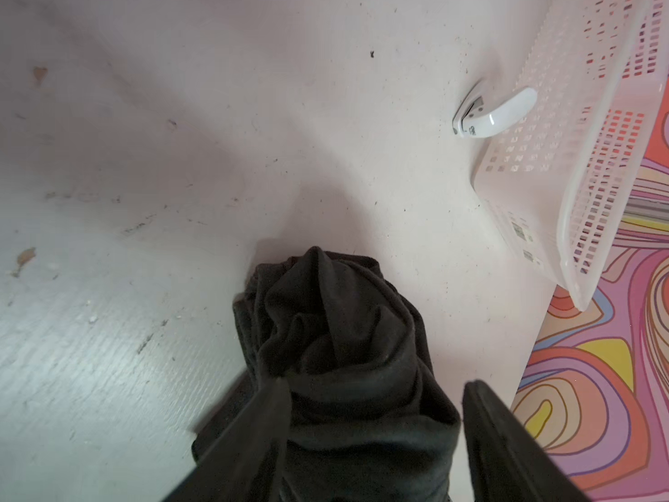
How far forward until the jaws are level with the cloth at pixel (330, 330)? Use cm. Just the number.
4.0
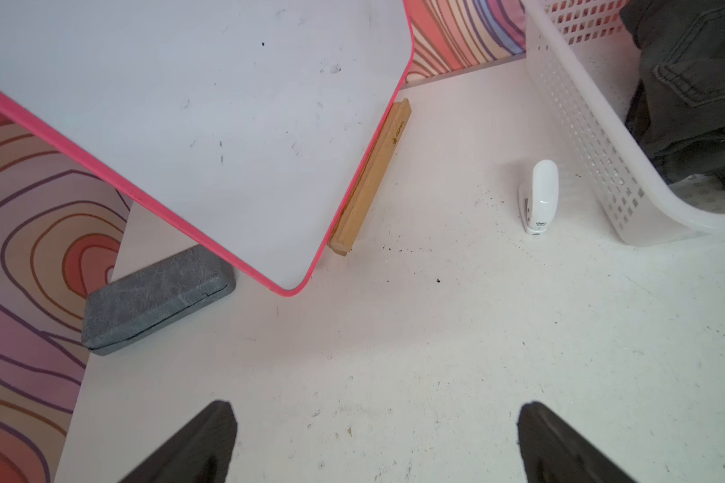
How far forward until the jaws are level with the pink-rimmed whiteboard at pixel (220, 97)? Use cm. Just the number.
14.8
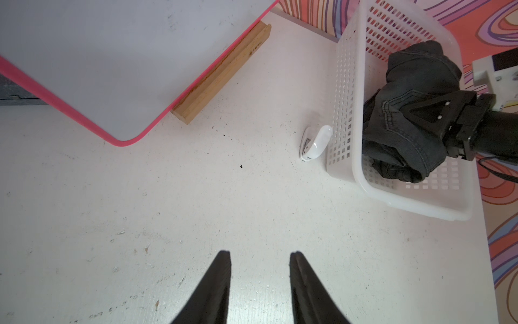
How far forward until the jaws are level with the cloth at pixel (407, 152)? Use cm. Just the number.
19.2
